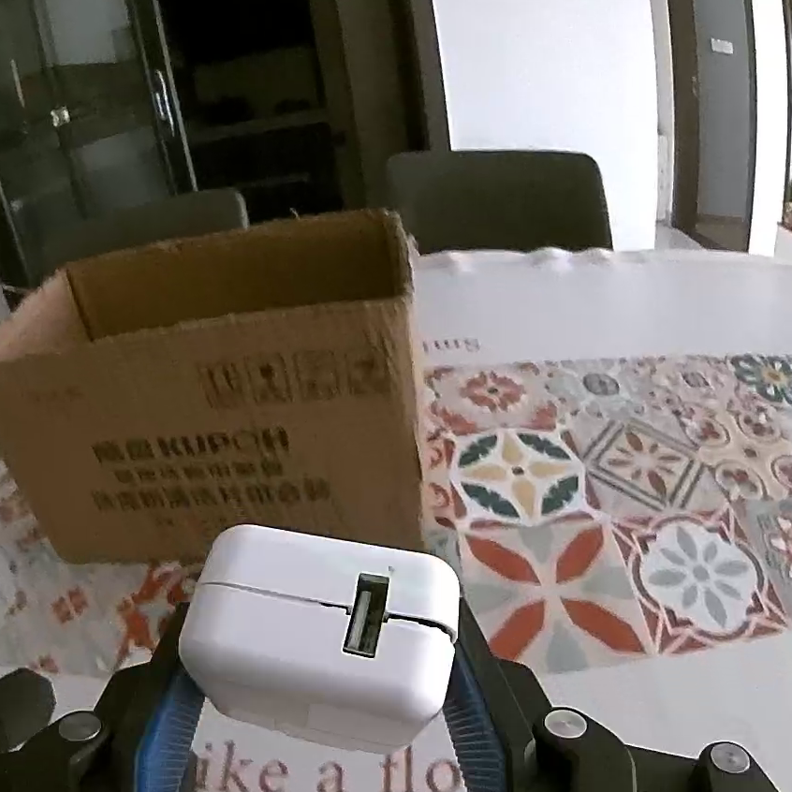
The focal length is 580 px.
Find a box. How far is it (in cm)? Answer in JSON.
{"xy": [171, 394], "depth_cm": 25.2}
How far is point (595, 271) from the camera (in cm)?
59.6
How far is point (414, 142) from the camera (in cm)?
147.3
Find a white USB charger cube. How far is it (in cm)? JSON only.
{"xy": [322, 639], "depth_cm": 8.3}
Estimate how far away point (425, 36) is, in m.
1.101
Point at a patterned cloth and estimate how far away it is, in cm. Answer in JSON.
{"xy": [614, 508], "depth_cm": 31.1}
